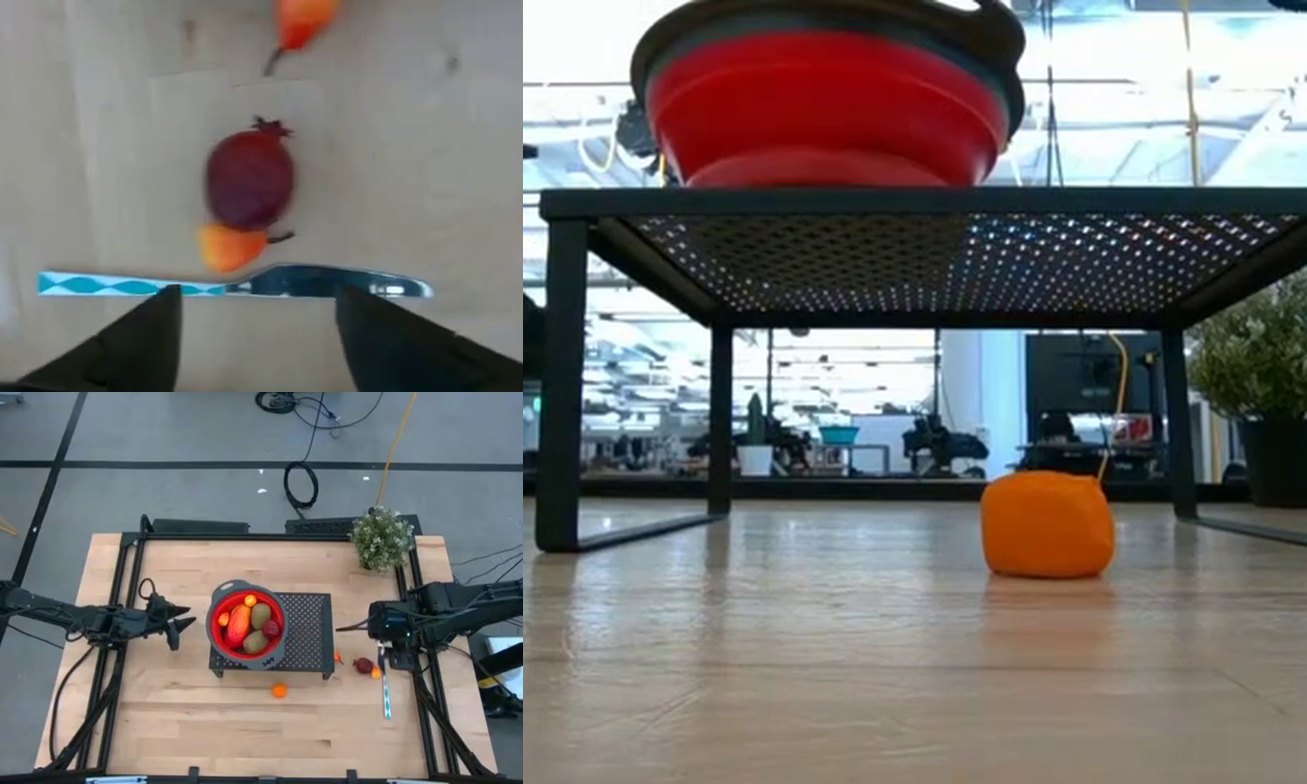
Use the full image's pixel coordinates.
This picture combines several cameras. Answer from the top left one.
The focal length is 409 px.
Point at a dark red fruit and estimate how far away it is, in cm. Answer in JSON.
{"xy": [250, 180], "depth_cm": 18.3}
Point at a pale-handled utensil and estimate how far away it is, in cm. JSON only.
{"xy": [229, 286], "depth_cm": 23.3}
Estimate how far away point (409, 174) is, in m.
0.200
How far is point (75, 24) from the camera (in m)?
0.229
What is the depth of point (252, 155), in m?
0.182
